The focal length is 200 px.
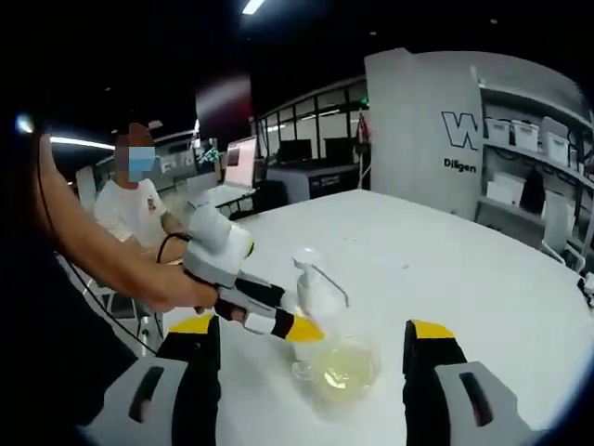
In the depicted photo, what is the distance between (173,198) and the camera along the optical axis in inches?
157.47

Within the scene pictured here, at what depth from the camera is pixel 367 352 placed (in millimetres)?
211

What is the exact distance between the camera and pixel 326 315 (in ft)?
0.734

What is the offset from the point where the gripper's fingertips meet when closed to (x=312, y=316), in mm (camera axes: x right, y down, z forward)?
(-4, 48, 94)

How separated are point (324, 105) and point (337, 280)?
407.5 cm

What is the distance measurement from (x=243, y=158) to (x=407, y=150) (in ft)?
7.781

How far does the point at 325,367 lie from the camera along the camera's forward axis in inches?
8.01

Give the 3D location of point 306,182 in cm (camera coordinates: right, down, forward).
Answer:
(0.7, -60.8, 244.9)

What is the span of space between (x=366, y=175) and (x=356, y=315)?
2811 mm

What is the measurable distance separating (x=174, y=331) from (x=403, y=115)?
296.1cm

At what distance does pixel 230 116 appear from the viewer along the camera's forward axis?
0.694m

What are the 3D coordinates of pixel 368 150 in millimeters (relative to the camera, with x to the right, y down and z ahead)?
(937, -1188, 2669)

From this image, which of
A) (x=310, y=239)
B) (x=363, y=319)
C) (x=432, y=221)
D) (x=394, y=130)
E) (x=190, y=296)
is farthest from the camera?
(x=394, y=130)

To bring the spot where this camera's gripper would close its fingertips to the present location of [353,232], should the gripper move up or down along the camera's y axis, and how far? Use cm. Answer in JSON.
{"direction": "up", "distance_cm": 4.7}

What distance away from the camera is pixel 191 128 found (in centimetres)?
392.5

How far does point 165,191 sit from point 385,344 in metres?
5.499

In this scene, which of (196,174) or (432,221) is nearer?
(432,221)

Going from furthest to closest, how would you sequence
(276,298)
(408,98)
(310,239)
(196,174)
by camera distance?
(196,174) > (408,98) > (310,239) > (276,298)

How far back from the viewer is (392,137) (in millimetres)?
2386

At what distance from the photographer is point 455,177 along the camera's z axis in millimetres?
1953

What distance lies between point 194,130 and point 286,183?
3.407 m

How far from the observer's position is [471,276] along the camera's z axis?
1.293 feet

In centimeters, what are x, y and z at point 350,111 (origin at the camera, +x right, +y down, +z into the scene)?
(82.3, -222.8, 312.2)

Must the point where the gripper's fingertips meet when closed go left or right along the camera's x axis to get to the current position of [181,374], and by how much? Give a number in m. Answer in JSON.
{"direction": "left", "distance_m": 0.059}

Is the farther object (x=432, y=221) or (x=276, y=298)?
(x=432, y=221)

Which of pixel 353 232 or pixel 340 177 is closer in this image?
pixel 353 232

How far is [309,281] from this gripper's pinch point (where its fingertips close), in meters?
0.093
